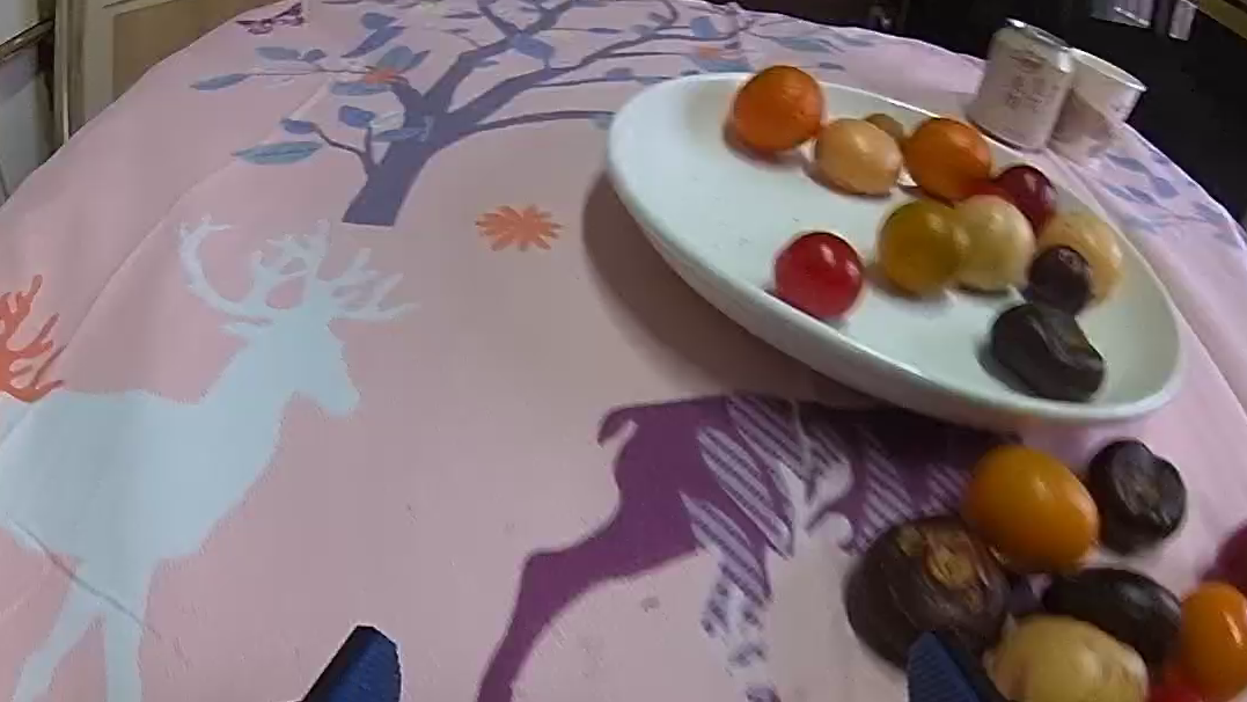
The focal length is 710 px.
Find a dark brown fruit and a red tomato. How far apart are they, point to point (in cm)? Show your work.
Dark brown fruit: at (1141, 497), depth ~ 19.1 cm
Red tomato: at (820, 268), depth ~ 21.9 cm
Difference in the image plane ~ 12.8 cm
Depth difference = 21.9 - 19.1 = 2.8 cm
Total distance = sqrt(difference in the image plane**2 + depth difference**2) = sqrt(12.8**2 + 2.8**2) = 13.1 cm
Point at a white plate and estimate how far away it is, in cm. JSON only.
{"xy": [717, 210], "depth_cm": 27.7}
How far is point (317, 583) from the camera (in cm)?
15.5
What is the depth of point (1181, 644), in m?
0.154
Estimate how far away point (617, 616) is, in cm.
16.4
